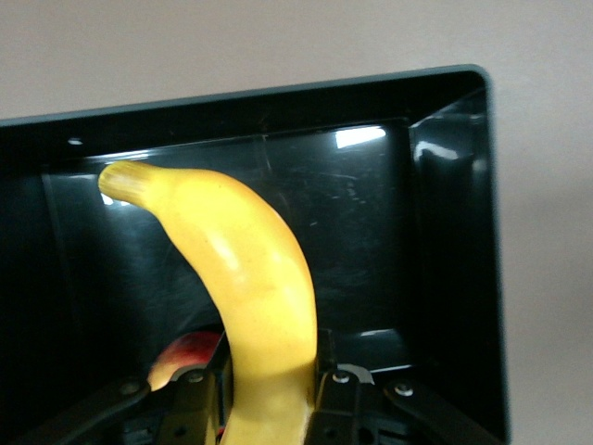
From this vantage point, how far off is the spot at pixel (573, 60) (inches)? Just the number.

11.8

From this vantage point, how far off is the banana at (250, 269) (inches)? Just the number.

5.1

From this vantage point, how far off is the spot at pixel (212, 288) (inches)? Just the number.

5.3

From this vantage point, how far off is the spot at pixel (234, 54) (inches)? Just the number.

11.1

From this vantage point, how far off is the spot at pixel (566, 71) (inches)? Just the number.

11.8

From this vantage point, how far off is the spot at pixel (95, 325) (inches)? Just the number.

11.8

